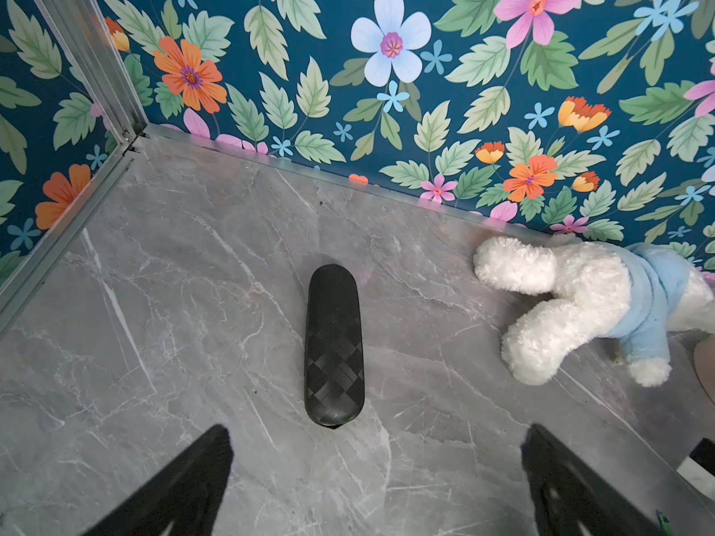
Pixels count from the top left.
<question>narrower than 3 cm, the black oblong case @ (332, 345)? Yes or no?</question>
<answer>no</answer>
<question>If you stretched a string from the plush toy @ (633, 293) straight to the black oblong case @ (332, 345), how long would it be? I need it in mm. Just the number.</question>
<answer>354</answer>
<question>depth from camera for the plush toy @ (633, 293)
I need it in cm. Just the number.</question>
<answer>35.2</answer>
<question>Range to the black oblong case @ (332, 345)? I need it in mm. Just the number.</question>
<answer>310</answer>
